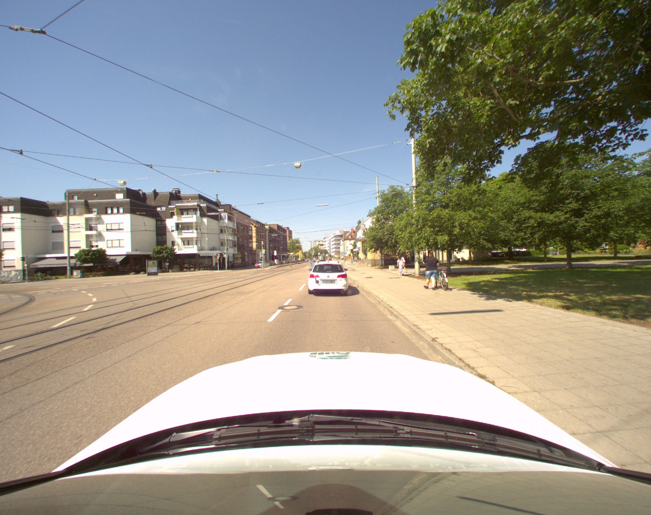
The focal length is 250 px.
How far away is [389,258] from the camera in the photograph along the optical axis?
35786mm

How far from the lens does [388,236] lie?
89.3ft

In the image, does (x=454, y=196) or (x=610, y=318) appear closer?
(x=610, y=318)

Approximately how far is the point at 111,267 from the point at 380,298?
56252mm

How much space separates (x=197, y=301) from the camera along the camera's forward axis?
10.5m

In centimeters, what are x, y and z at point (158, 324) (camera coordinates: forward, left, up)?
(661, 437, -173)

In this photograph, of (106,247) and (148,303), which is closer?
(148,303)

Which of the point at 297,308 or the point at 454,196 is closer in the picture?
the point at 297,308

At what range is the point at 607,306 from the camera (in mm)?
5786

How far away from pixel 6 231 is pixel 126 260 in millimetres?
16935

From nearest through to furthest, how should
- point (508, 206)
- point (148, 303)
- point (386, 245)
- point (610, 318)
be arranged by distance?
1. point (610, 318)
2. point (148, 303)
3. point (508, 206)
4. point (386, 245)

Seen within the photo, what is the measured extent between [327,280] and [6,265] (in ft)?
187

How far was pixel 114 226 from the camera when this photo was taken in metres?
42.0

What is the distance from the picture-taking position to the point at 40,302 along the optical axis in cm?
1216

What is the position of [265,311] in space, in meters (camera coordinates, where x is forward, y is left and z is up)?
(7.50, 1.78, -1.58)

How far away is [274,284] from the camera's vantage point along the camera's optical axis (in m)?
16.2

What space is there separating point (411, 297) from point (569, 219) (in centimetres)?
1629

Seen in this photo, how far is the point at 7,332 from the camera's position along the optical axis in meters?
6.43

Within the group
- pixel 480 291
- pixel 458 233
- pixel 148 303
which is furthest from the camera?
pixel 458 233

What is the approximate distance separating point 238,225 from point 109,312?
59.0 meters

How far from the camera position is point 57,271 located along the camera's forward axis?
42446 millimetres

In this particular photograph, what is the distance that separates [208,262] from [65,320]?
44281mm

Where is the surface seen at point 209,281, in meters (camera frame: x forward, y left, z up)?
(21.87, 10.07, -2.04)
